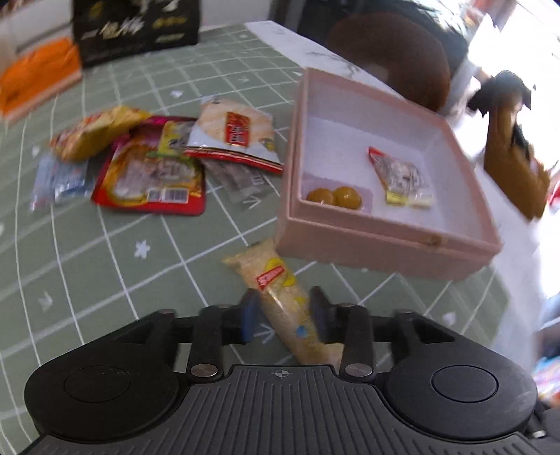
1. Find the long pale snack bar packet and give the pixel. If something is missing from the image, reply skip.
(280, 294)
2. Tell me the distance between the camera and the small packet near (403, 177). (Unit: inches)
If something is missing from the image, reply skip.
From where the picture was taken, the small packet near (403, 177) is about 10.3 inches away.
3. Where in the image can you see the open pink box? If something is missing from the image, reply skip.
(385, 242)
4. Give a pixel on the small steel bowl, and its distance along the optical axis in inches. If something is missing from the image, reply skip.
skip
